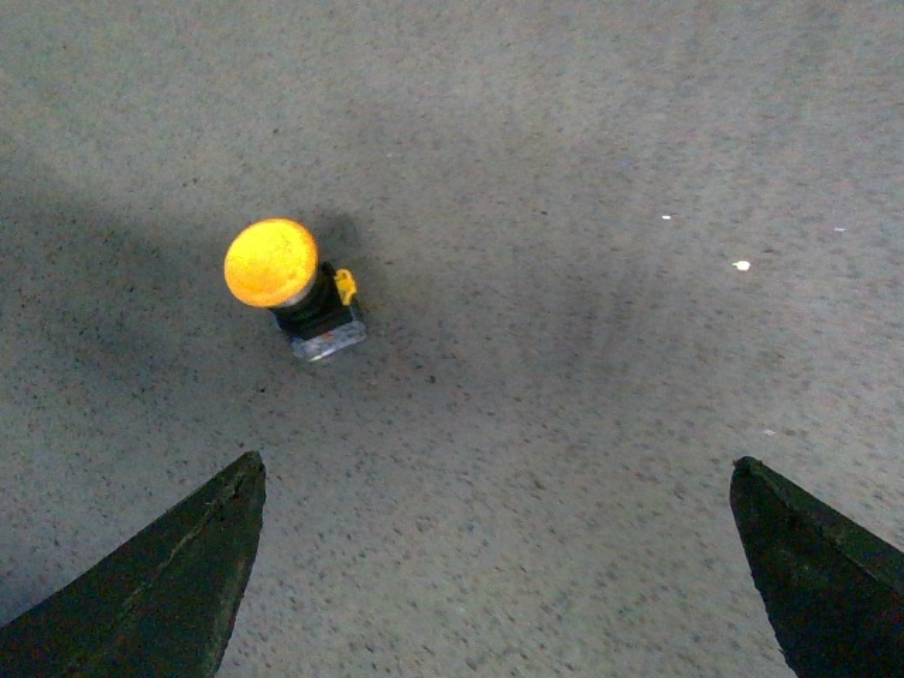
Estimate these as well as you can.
- What's the approach-axis offset to the yellow button at (271, 260) from the fingertips?
- 5.2 inches
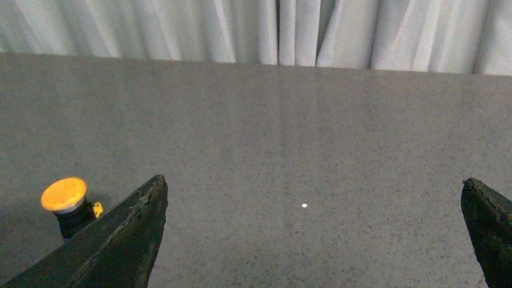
- What's the approach-axis offset to the yellow button at (64, 193) from the fingertips?
- 6.6 inches
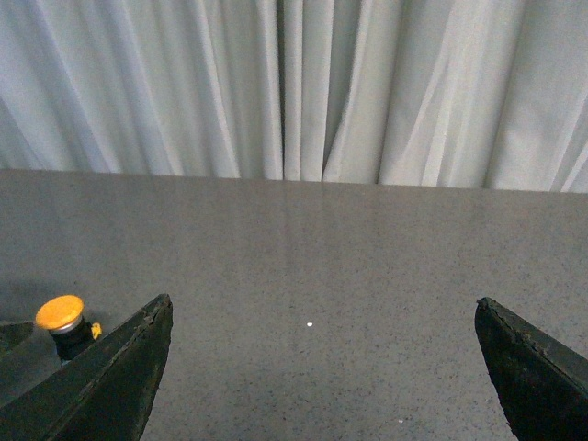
- What's the approach-axis offset to the yellow button at (60, 311) from the fingertips?
- 6.5 inches
